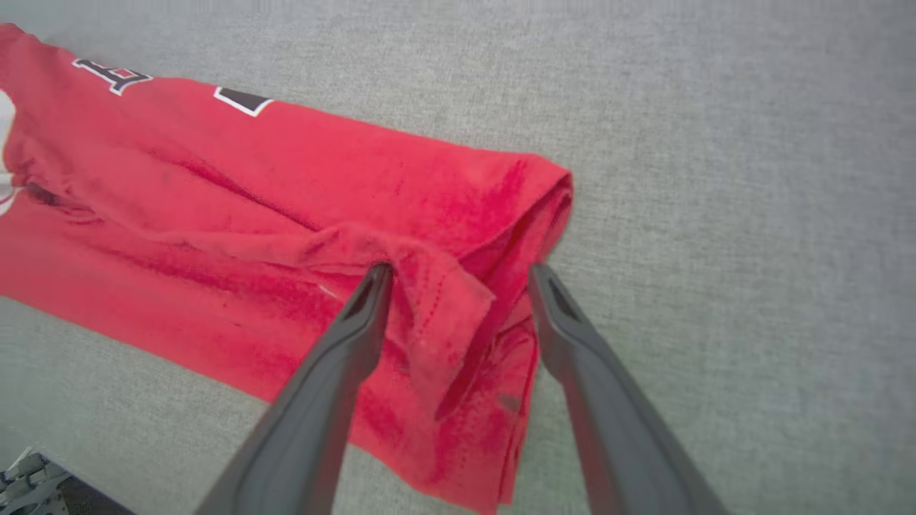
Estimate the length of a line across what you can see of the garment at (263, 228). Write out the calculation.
Actual span: about 12.7 cm
Endpoints: (225, 383), (294, 105)
Span in the image = sqrt((294 - 225)^2 + (383 - 105)^2) = 286 px
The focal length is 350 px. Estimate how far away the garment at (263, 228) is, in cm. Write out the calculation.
Depth = focal length * actual span / span in the image = 350 * 12.7 / 286 = 15.5 cm
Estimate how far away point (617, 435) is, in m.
0.060
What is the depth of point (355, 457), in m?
0.129
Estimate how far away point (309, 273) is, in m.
0.136
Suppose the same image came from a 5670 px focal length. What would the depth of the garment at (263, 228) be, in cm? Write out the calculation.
Depth = focal length * actual span / span in the image = 5670 * 12.7 / 286 = 251.8 cm
